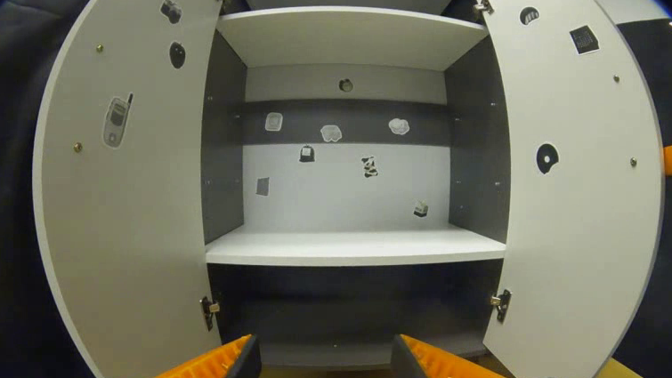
How far back from the lens is the cabinet seen at (352, 248)? Answer in mm.
421 mm

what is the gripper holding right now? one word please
nothing

checking depth order, pixel (141, 324) or pixel (283, 79) nearer the camera?
Pixel (141, 324)

Ranking pixel (263, 250) and pixel (354, 180) by distance from the camera, which comes out farther?
Pixel (354, 180)

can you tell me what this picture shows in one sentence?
it's a wide-angle view into an open white and dark grey cabinet with empty shelves and stickers on its doors and back panel, with orange gripper fingers at the bottom.

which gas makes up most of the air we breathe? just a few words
nitrogen, about 78 percent

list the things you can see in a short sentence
there's an open cabinet with shelves, two doors with metal hinges, a bunch of grey and black stickers, and two orange gripper fingers.

what is distance of pixel (424, 31) to the camera
Answer in mm.
448 mm

